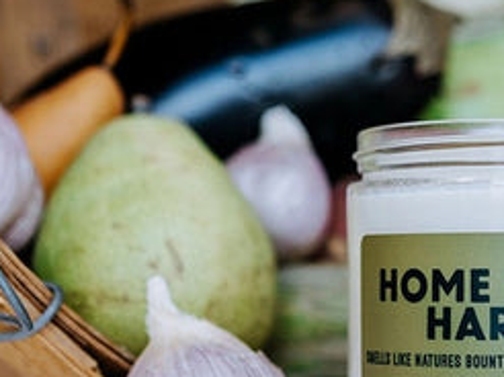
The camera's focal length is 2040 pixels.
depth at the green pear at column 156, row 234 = 55.3 centimetres
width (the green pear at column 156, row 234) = 6.7 centimetres
